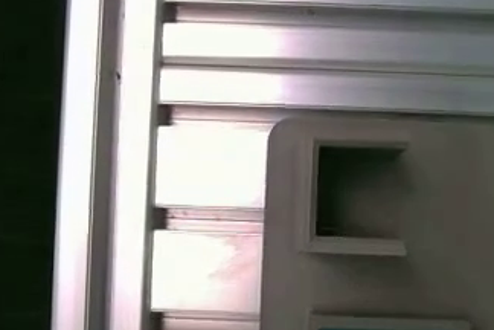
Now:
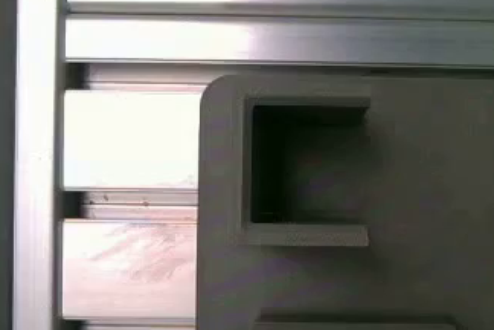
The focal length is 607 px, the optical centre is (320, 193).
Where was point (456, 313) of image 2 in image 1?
[471, 313]
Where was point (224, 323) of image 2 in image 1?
[284, 317]
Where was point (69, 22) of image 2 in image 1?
[163, 71]
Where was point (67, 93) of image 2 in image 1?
[160, 130]
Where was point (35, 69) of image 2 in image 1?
[134, 110]
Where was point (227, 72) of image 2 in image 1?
[290, 115]
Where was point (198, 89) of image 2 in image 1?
[265, 127]
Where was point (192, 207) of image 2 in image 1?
[257, 222]
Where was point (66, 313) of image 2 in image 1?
[154, 307]
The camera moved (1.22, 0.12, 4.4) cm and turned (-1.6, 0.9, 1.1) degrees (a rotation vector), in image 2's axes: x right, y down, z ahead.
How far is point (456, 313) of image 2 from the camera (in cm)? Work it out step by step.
In image 1: (471, 313)
Lens distortion: small
Without the rotation = (471, 313) rotated by (1.6, -0.9, -1.1) degrees = (462, 292)
Parallax in y = 292 − 313 = -21 px
Pixels from centre = 292 − 193 = 99 px
Depth = (focal length × move down − pixels from centre × move ahead) ÷ parallax = (607 × 0.12 − 99 × 4.4) ÷ (-21) = (72.84 − 435.6) ÷ (-21) = -362.76 ÷ (-21) = 17.3 cm
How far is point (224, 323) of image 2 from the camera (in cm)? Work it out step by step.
In image 1: (284, 317)
Lens distortion: small
Without the rotation = (284, 317) rotated by (1.6, -0.9, -1.1) degrees = (277, 300)
Parallax in x = 277 − 224 = 53 px
Pixels from centre = 277 − 320 = -43 px
Depth = (focal length × move right − pixels from centre × move ahead) ÷ parallax = (607 × 1.22 − (-43) × 4.4) ÷ 53 = (740.54 − (-189.2)) ÷ 53 = 929.74 ÷ 53 = 17.5 cm
